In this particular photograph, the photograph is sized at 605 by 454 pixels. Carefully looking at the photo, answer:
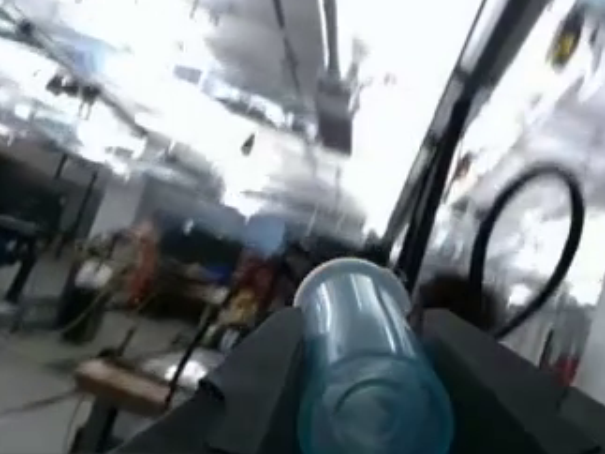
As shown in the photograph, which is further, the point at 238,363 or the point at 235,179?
the point at 235,179

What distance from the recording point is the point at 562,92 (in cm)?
337.1

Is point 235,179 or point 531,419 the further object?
point 235,179

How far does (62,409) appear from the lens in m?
3.561

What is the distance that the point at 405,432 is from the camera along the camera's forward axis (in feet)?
0.267

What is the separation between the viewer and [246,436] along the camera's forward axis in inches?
2.47

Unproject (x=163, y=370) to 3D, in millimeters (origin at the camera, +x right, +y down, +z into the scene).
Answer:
(-419, 435, 1846)

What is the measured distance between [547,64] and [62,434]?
3235 mm

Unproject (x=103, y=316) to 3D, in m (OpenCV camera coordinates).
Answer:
(-1.665, 0.749, 5.131)

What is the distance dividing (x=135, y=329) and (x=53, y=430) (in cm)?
190.5

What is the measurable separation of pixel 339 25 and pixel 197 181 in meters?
2.187

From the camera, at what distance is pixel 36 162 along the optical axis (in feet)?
16.878

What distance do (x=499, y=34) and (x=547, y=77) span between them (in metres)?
1.610

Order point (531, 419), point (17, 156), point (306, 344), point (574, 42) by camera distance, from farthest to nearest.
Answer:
point (17, 156) > point (574, 42) > point (306, 344) > point (531, 419)

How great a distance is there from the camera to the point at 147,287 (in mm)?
5172

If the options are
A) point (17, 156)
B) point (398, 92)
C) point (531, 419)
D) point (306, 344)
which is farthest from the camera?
point (17, 156)

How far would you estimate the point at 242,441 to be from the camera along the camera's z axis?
0.061 metres

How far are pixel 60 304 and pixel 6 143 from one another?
1415 millimetres

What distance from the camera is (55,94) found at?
5.242m

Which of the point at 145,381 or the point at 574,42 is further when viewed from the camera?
the point at 574,42

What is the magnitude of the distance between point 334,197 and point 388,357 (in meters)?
5.075

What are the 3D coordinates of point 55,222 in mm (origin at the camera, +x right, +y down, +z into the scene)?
(-2077, -38, 5151)

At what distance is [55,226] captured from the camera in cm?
514.7
